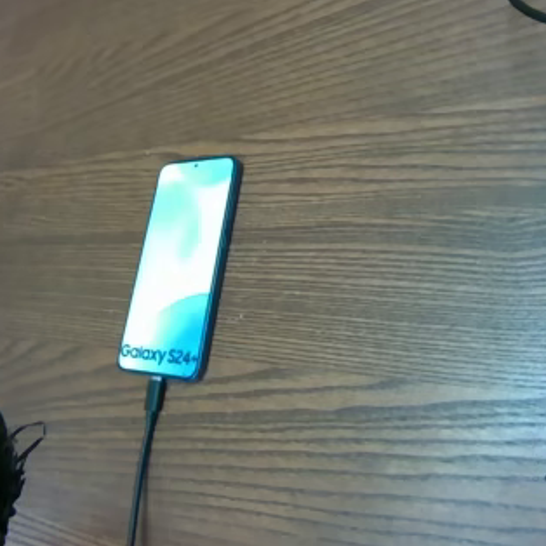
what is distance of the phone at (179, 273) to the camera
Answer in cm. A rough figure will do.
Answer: 40 centimeters
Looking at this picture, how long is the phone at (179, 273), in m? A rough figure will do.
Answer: 0.16 meters
